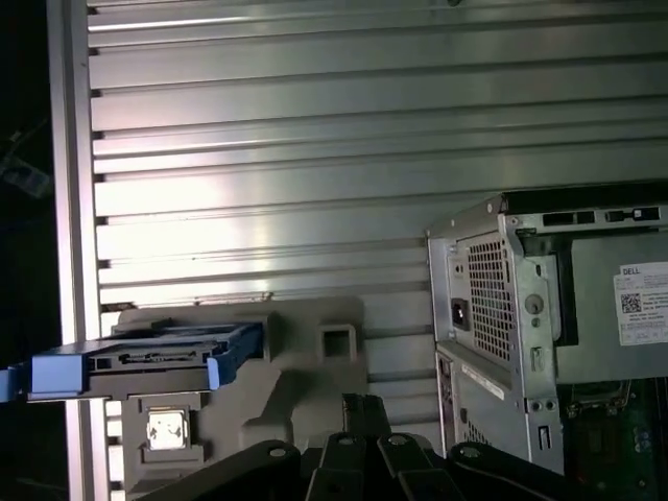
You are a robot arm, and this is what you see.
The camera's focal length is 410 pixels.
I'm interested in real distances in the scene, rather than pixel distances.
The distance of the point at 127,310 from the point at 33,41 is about 131 cm.
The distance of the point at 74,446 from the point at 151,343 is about 21 cm.
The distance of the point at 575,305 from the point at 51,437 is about 144 cm.
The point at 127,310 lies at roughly 37 cm from the camera.
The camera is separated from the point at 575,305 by 21 cm.
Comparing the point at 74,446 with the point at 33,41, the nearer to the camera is the point at 74,446.
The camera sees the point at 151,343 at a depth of 24 cm.
